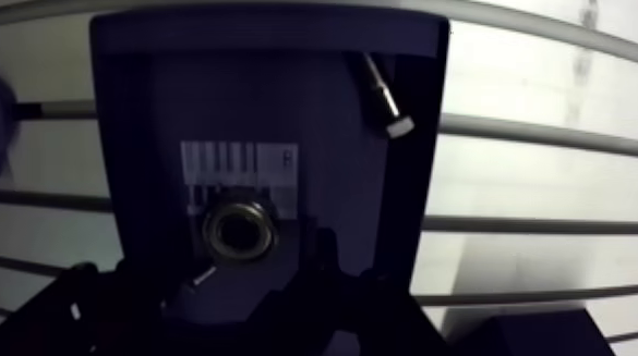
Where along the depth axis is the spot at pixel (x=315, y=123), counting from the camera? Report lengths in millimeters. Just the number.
168
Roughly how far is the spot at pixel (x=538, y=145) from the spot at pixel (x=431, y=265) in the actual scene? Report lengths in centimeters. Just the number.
8.1
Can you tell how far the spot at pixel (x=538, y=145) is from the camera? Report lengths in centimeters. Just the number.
17.9
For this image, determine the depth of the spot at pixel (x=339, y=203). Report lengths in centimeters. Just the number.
18.3
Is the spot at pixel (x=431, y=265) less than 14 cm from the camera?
nope
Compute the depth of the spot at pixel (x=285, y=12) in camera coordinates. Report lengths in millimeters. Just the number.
128
